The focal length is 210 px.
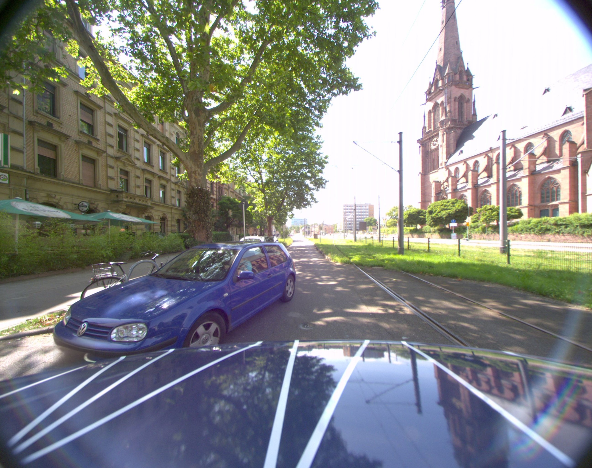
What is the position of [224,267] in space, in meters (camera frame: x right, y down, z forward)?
(-1.48, 0.64, 4.21)

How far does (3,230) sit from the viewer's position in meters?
6.85

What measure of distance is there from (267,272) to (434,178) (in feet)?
257

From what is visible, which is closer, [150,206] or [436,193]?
[150,206]

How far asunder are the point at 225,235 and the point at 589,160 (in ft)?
157

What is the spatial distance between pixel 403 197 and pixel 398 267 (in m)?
5.36

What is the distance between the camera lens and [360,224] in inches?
2843

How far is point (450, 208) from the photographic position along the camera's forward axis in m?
40.5

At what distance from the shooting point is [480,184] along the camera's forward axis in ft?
157

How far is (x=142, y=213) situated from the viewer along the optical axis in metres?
19.7

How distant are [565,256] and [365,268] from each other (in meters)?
13.9

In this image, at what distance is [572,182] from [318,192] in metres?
42.1

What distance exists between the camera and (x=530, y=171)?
38.5 meters

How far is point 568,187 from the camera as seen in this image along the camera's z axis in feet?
110

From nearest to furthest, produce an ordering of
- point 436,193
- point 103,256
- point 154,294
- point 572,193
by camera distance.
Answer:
point 154,294, point 103,256, point 572,193, point 436,193

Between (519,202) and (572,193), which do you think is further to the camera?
(519,202)

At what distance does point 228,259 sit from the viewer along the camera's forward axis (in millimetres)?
3443

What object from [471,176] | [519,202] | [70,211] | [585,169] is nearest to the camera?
[70,211]

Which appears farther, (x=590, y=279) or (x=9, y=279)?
(x=9, y=279)

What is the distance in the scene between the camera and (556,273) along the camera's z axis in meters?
7.45

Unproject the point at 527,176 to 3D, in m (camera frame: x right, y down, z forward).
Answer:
(42.47, -10.95, 38.38)

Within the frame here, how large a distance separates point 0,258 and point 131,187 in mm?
14596

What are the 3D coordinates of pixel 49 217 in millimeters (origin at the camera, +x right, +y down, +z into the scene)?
(-10876, -837, 9135)
